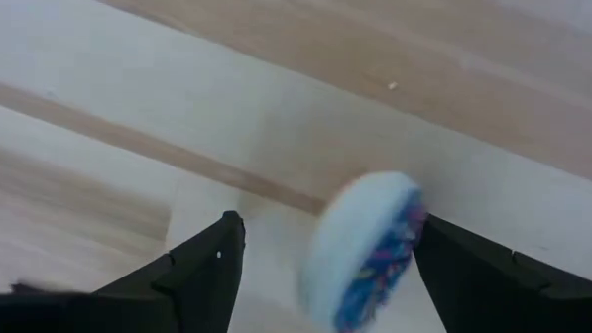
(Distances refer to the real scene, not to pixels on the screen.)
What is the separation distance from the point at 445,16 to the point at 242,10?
0.057m

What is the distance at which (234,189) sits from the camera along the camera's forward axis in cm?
11.3

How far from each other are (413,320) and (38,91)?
160 mm

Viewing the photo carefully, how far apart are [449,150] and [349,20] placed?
0.165 ft

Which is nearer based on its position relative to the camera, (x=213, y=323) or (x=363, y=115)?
(x=213, y=323)

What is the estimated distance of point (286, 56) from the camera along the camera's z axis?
3.78 inches

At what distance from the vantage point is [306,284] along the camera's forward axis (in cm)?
10.3

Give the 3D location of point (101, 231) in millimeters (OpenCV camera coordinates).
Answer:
(-76, 26, 126)

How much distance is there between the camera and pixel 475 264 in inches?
2.86

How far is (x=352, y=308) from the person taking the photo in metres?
0.096

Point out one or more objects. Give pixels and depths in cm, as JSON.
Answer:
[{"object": "blue-iced donut", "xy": [365, 251], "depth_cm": 9.4}]

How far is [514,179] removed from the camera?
103mm

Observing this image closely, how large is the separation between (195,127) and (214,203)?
2.8 cm

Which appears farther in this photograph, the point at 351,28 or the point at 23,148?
the point at 23,148

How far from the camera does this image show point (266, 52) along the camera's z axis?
96 mm

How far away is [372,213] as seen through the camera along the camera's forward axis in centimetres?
9.6

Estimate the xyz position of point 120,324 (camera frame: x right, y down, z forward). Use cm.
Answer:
(-2.4, 2.2, 4.4)
